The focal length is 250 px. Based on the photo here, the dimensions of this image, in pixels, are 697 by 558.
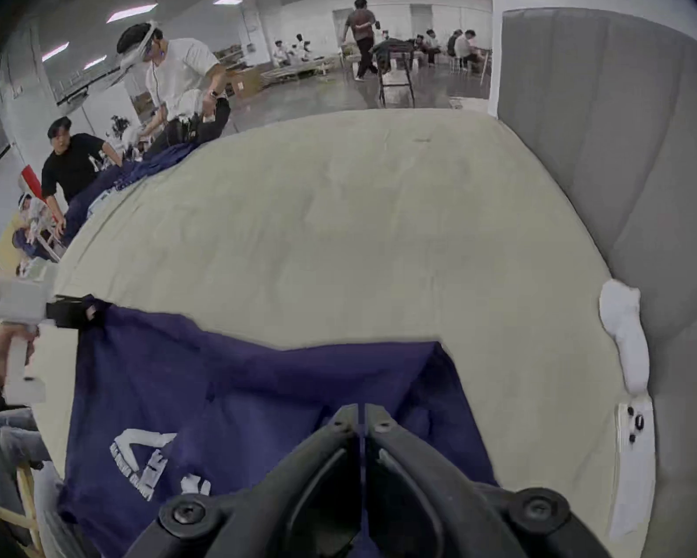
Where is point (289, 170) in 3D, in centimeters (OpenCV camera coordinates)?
(-12.2, -22.4, 47.7)

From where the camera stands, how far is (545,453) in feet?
0.44

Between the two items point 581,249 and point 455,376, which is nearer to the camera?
point 455,376

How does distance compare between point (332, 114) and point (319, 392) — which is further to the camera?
point (332, 114)

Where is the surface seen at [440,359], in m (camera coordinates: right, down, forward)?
(0.082, 0.071, 0.204)

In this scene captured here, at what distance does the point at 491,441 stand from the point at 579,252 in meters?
0.29

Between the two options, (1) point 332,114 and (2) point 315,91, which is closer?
(1) point 332,114

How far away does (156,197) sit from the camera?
58.8cm

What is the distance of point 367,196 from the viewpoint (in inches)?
14.68

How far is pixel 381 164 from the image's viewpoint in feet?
1.42

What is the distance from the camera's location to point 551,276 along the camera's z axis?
239 mm

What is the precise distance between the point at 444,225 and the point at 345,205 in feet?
0.48

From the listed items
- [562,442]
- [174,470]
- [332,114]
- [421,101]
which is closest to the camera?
[562,442]

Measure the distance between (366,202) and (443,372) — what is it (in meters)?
0.26

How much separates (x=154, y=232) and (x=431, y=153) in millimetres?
618

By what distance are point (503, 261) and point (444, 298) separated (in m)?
0.10

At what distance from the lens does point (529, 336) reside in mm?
203

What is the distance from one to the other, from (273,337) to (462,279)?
0.702ft

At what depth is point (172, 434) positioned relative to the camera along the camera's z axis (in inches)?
8.40

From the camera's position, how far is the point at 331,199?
15.02 inches

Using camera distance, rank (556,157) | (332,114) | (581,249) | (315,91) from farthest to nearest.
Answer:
(315,91) → (332,114) → (556,157) → (581,249)

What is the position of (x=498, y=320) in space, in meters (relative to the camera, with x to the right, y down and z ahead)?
(0.152, 0.040, 0.221)

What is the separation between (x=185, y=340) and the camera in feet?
0.94
